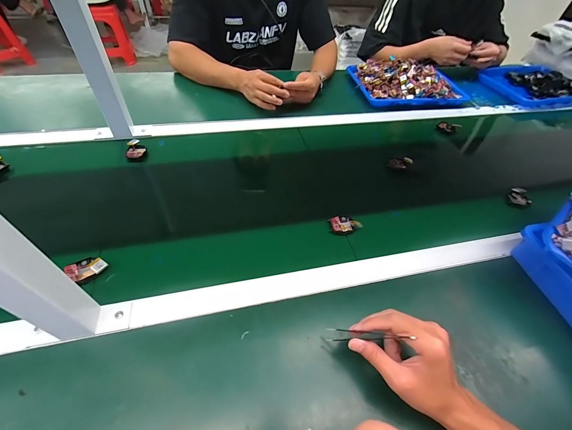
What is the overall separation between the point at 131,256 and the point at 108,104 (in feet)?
1.09

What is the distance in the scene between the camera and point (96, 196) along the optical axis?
736 millimetres

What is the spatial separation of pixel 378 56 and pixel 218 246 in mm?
995

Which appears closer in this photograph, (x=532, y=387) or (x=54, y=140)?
(x=532, y=387)

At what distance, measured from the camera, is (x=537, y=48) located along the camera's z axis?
1073 millimetres

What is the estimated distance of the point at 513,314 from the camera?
44.1 cm

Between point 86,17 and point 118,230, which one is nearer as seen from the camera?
point 86,17

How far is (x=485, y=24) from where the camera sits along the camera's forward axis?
108.3cm

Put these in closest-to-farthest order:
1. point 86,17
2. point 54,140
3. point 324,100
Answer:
point 86,17 → point 54,140 → point 324,100

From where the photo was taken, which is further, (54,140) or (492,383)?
(54,140)

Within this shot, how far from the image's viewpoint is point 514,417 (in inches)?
13.52

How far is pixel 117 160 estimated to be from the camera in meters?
0.58

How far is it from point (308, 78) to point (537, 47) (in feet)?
3.31

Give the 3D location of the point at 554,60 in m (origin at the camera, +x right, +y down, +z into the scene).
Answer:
(0.987, -0.568, 1.018)

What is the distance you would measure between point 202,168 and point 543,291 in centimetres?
87.3

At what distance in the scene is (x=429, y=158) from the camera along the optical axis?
1.35 m

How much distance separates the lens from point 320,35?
0.91 meters

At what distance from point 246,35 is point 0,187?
762 mm

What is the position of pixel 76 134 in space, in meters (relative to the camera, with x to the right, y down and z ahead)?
(-0.465, -0.179, 0.616)

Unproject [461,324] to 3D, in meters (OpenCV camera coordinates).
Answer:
(0.266, 0.166, 0.420)

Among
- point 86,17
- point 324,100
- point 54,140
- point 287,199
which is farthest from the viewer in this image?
point 287,199

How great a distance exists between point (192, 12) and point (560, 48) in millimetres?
1258

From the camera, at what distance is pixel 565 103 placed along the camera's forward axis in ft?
3.00
